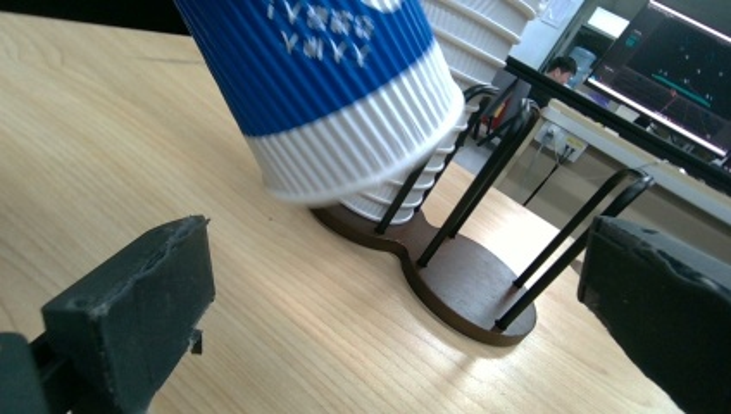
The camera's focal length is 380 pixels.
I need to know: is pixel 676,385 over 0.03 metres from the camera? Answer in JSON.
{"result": true}
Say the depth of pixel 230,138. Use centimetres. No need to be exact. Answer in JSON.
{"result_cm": 31}
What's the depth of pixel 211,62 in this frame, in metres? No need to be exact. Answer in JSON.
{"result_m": 0.10}
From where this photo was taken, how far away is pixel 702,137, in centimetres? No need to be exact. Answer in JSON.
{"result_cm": 149}
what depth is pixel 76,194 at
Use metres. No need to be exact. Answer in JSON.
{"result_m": 0.19}
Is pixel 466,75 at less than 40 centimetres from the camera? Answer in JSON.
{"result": true}
